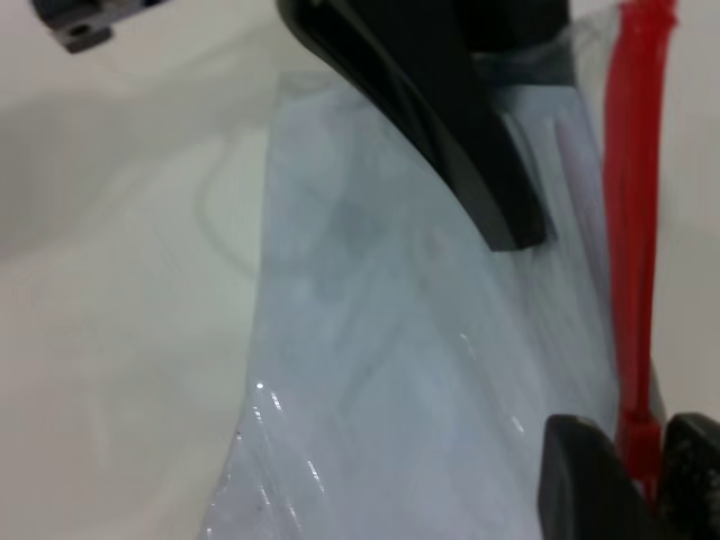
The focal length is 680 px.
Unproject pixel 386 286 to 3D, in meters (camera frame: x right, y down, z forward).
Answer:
(0.015, 0.005, 0.324)

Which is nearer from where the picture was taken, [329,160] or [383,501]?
[383,501]

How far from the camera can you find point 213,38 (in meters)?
0.439

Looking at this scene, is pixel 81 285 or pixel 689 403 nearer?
pixel 689 403

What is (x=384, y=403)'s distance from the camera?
301 mm

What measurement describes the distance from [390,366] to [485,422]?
1.88 inches

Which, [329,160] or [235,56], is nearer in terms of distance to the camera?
[329,160]

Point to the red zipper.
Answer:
[640, 336]

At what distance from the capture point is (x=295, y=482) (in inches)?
11.85

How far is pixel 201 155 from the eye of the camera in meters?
0.404

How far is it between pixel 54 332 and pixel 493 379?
0.243m

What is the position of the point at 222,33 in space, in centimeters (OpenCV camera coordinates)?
(-8.4, -15.4, 43.8)

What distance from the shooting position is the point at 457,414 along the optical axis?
0.953 ft

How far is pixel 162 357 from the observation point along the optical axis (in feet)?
1.176

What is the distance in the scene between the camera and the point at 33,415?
365 millimetres

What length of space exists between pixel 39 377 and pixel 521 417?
0.837ft

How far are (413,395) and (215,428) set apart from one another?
0.103 meters

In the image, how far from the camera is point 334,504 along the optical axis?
294 millimetres
